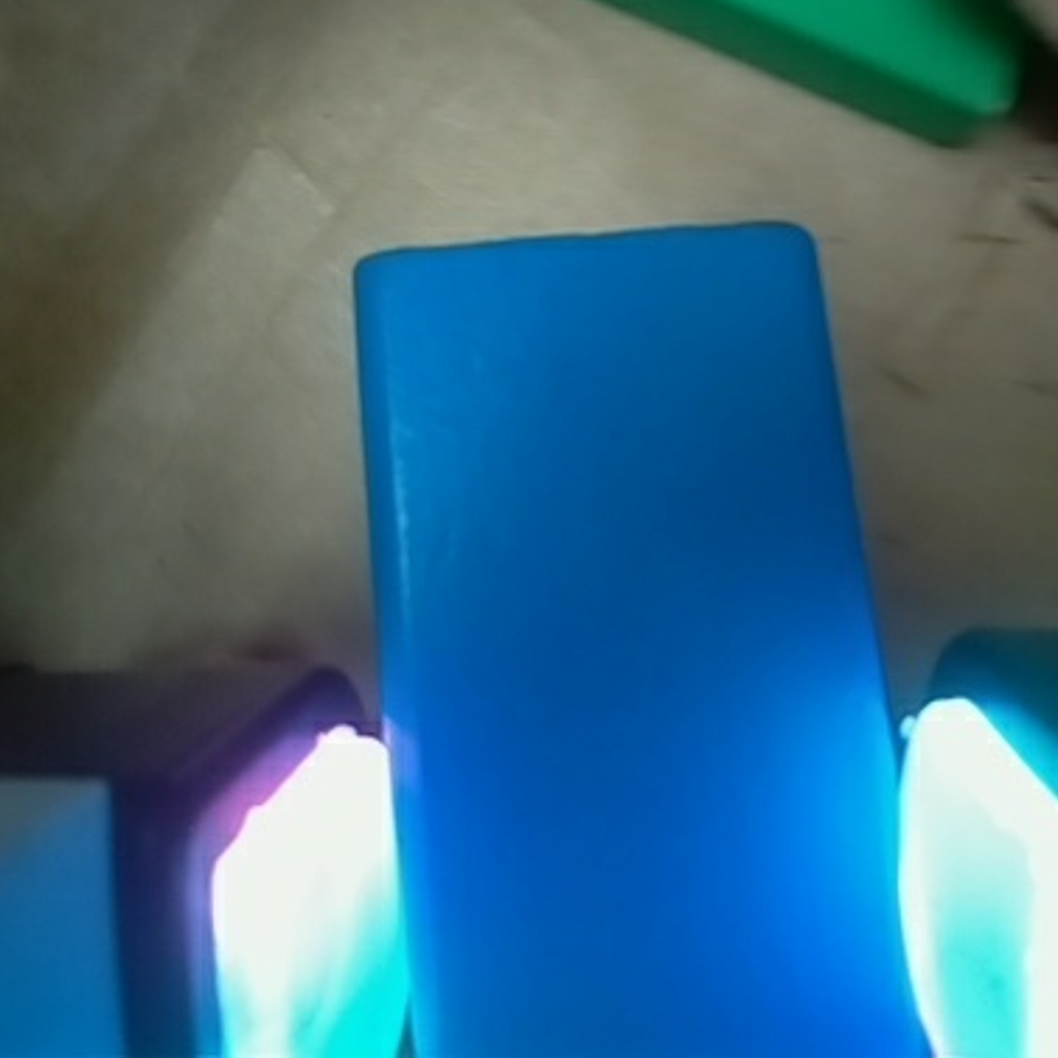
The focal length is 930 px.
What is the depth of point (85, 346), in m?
0.098
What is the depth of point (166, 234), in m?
0.099
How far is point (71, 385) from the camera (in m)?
0.098
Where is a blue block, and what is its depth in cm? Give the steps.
Pixel: (635, 705)
Edges: (384, 679), (873, 632)
Span in pixels = √((873 − 384)² + (679 − 632)²) = 491 px
Real span ≈ 3.9 cm
Distance = focal length × real span ÷ span in pixels = 930 × 3.9 ÷ 491 = 7.4 cm
